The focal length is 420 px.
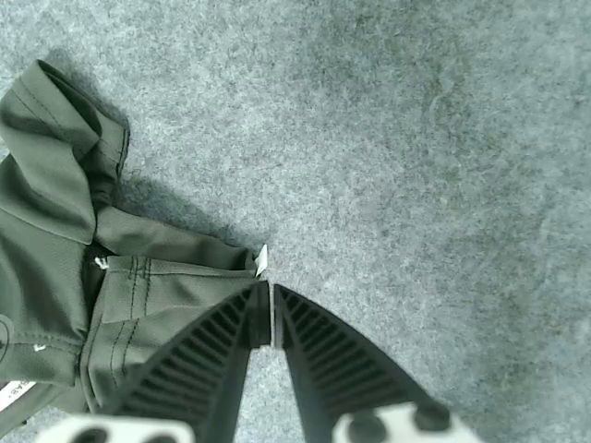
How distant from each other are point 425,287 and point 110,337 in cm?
16.9

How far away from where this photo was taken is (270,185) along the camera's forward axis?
0.735ft

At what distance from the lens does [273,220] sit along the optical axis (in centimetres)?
22.8

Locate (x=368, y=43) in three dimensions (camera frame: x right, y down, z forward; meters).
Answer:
(0.037, -0.088, 0.205)

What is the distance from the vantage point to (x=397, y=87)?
20.9 cm

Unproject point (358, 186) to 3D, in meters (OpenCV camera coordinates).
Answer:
(0.035, -0.019, 0.221)

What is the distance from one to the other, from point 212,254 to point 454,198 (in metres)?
0.130

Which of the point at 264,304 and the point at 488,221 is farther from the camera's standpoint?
the point at 488,221

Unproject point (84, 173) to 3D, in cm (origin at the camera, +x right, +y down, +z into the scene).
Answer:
(-10.1, -2.4, 20.2)

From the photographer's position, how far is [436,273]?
0.753 ft

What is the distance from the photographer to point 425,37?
0.203 metres

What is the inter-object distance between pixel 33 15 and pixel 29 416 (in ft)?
0.679

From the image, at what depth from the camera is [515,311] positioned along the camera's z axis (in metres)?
0.232

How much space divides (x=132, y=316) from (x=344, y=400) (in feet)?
0.483

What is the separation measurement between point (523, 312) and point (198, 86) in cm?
21.4

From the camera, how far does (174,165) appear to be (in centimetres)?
22.4

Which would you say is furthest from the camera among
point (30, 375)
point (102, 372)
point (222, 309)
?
point (102, 372)

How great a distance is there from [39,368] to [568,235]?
27.5cm

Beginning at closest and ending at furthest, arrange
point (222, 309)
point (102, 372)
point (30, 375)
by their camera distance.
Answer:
point (222, 309) → point (30, 375) → point (102, 372)

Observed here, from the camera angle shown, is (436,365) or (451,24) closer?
(451,24)

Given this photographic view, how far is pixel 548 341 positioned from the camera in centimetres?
23.5

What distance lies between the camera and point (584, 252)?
0.222 meters

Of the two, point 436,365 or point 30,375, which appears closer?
point 30,375
